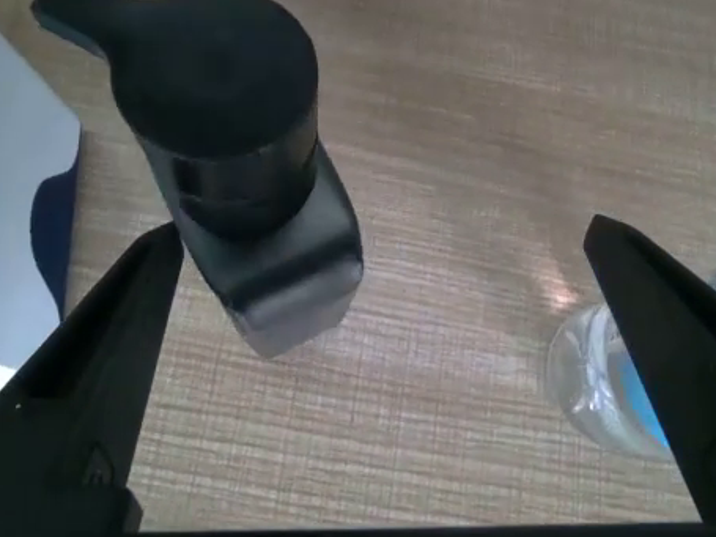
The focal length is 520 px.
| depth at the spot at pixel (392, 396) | 20.1 cm. |
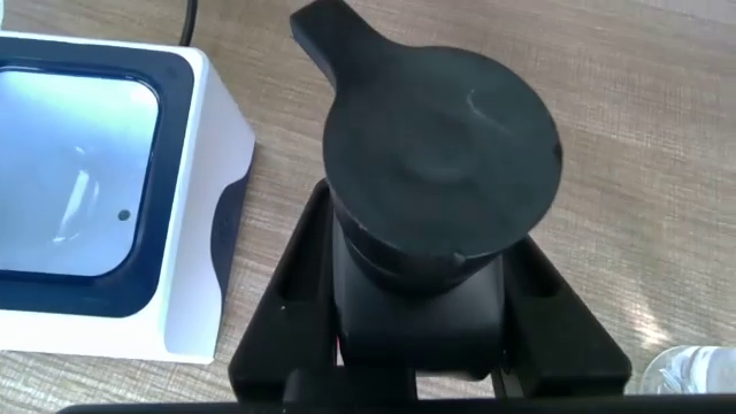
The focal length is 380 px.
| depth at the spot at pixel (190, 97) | 12.6 cm. |
